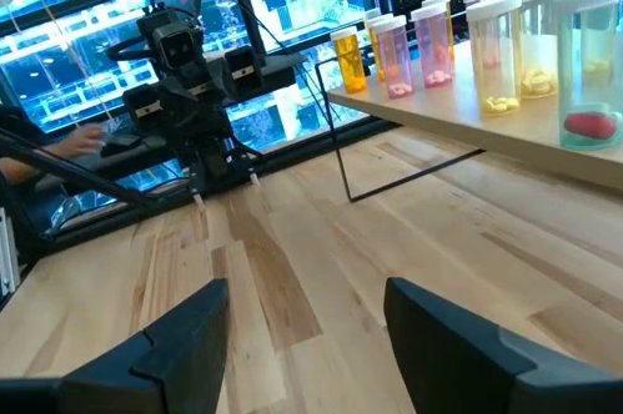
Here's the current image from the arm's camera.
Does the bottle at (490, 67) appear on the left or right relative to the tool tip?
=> right
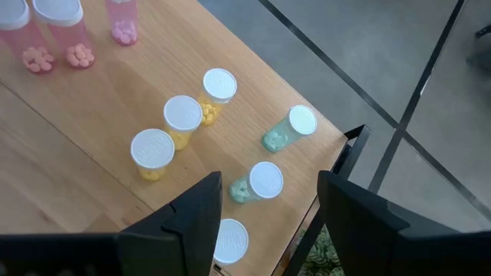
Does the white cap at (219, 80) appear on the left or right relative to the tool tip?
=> left
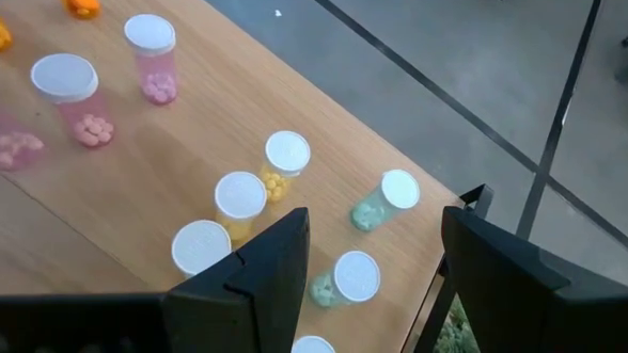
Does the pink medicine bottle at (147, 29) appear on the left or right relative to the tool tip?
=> left
